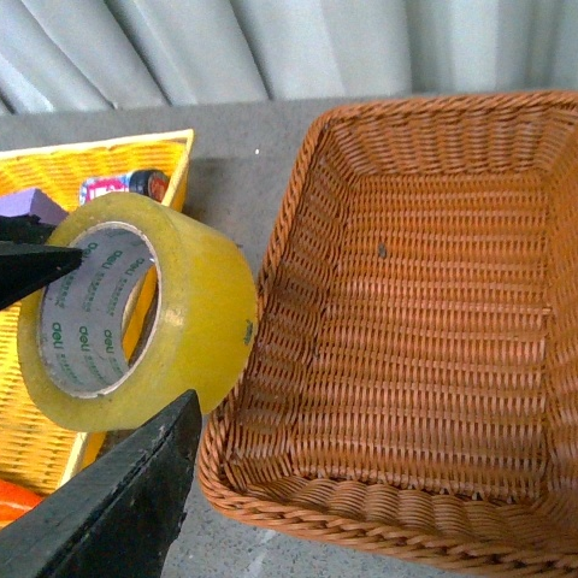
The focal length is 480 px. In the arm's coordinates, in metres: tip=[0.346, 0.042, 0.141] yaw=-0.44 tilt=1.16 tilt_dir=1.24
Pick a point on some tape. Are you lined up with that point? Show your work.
Tape: at (86, 379)
Spot straight below the gripper: (446, 538)
Error right in the image ≈ -0.161 m
Error up in the image ≈ 0.059 m
Image right, in the arm's axes = (cos(yaw), sin(yaw)) = (cos(-0.44), sin(-0.44)) = (0.905, -0.426)
Image up, in the arm's axes = (-sin(yaw), cos(yaw)) = (0.426, 0.905)
Move = error right × image right + error up × image up = -0.161 × (0.905, -0.426) + 0.059 × (0.426, 0.905) = (-0.121, 0.122) m
New position = tip + move = (0.346, 0.042) + (-0.121, 0.122) = (0.225, 0.164) m
Length of the move = √((-0.121)² + 0.122²) = 0.172 m
Lined up (within 0.02 m)? 0.172 ≥ 0.02, so no
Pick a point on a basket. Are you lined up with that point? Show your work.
Basket: at (406, 416)
Spot straight below the gripper: (446, 538)
Error right in the image ≈ -0.023 m
Error up in the image ≈ 0.083 m
Image right, in the arm's axes = (cos(yaw), sin(yaw)) = (cos(-0.44), sin(-0.44)) = (0.905, -0.426)
Image up, in the arm's axes = (-sin(yaw), cos(yaw)) = (0.426, 0.905)
Move = error right × image right + error up × image up = -0.023 × (0.905, -0.426) + 0.083 × (0.426, 0.905) = (0.015, 0.085) m
New position = tip + move = (0.346, 0.042) + (0.015, 0.085) = (0.361, 0.127) m
Length of the move = √(0.015² + 0.085²) = 0.086 m
Lined up (within 0.02 m)? 0.086 ≥ 0.02, so no
